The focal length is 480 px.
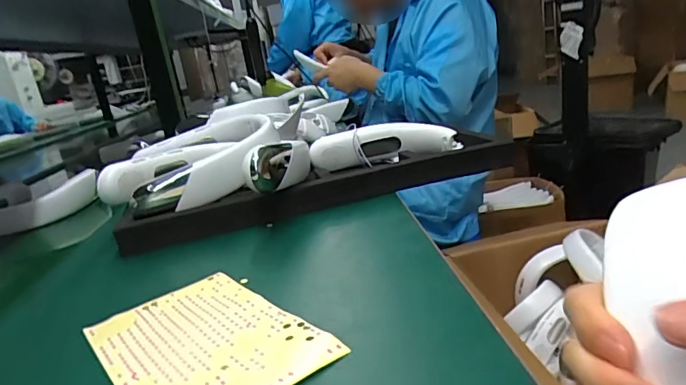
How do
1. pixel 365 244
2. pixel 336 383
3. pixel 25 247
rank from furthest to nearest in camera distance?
pixel 25 247, pixel 365 244, pixel 336 383

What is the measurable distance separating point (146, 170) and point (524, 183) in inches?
66.77

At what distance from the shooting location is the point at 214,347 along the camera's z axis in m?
0.32

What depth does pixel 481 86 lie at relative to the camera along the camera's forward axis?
1147 mm

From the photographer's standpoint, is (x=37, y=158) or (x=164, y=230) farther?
(x=37, y=158)

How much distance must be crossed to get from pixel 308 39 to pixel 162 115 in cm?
114.8

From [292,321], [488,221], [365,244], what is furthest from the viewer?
[488,221]

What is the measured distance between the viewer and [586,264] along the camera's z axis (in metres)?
1.02

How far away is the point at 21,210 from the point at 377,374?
698mm

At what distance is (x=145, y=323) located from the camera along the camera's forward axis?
367 mm

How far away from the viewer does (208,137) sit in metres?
0.71

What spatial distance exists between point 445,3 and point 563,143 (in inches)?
45.31

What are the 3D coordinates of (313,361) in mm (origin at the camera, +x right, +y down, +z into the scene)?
(-17, 99, 282)

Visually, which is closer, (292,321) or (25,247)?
(292,321)

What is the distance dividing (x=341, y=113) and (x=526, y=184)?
3.475 ft

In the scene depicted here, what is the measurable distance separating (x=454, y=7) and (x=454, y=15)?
0.02m

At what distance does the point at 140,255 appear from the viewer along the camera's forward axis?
52.3 centimetres

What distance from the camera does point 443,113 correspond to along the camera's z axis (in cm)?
109.9

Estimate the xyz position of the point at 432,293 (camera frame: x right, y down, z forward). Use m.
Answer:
(0.063, 0.071, 0.341)

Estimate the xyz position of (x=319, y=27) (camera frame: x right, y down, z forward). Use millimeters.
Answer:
(-97, -673, 1970)

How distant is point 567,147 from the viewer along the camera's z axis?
2021 mm

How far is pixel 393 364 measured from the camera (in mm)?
281
